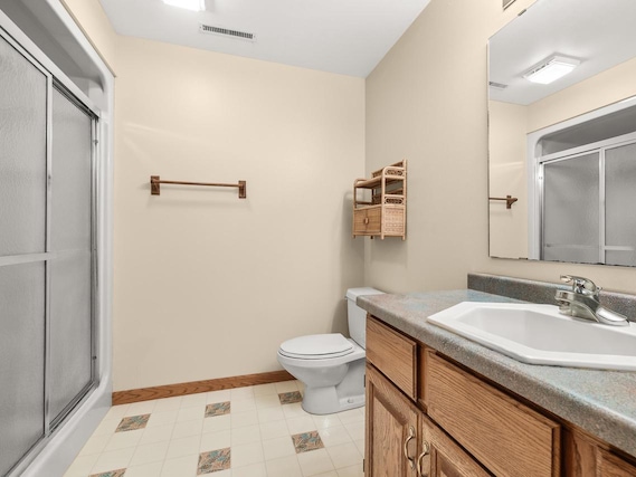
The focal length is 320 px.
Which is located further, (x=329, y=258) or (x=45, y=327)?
(x=329, y=258)

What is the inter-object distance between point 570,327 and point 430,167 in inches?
43.4

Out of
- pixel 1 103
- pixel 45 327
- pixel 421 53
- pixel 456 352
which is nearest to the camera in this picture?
pixel 456 352

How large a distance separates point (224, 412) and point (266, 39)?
2.38 m

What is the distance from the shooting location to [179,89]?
7.17ft

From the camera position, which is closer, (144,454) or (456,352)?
(456,352)

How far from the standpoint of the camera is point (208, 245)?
7.32 ft

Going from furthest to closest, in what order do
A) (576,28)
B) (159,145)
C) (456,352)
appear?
(159,145) > (576,28) > (456,352)

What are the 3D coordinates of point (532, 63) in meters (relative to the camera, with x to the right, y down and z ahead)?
(0.80, -0.65, 1.14)

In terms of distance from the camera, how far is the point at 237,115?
229 cm

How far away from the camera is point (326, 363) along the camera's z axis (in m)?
1.80

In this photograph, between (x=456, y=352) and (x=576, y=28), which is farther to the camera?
(x=576, y=28)

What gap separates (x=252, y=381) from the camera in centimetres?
228

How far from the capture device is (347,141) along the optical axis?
8.29 ft

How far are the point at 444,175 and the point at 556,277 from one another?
0.74 meters

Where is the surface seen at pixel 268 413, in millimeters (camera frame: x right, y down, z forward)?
(-293, 1059, 1920)

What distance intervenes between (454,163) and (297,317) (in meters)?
1.54

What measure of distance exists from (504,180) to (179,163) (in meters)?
1.95

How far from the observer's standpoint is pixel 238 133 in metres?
2.29

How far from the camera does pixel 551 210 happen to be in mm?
1059

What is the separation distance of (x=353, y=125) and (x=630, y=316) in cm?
214

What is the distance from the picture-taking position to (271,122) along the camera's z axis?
235cm

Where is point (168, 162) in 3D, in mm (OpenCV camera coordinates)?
(-999, -510, 2160)
